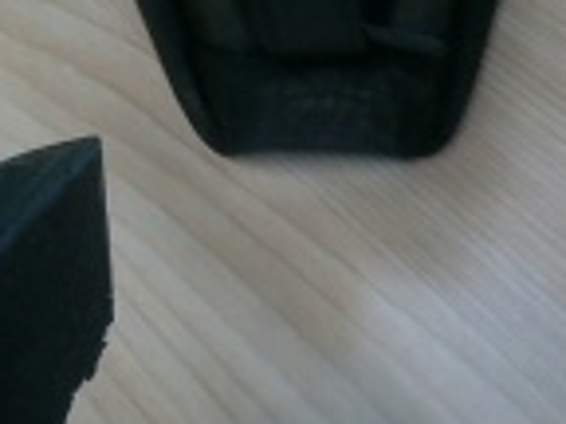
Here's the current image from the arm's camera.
At what distance from the camera does the spot at pixel [379, 56] appear?
1: 15.7 cm
2: 9.4 cm
3: 5.6 cm
4: 3.4 cm
1
distance from camera to the spot at pixel [218, 64]?
1: 26.7 cm
2: 10.2 cm
3: 16.5 cm
3
So is the spot at pixel [332, 288] further from the camera than 40 cm, would you say?
1: Yes
2: No
2
The spot at pixel [167, 398] and the spot at pixel [379, 56]: distance?
1: 7.3 cm
2: 15.8 cm
3: 1.6 cm
4: 3.4 cm
1
What distance separates the spot at pixel [332, 288] from the spot at pixel [387, 272]?
1.1 cm
depth from camera for the spot at pixel [395, 265]
1: 16.9 cm
2: 30.4 cm
1
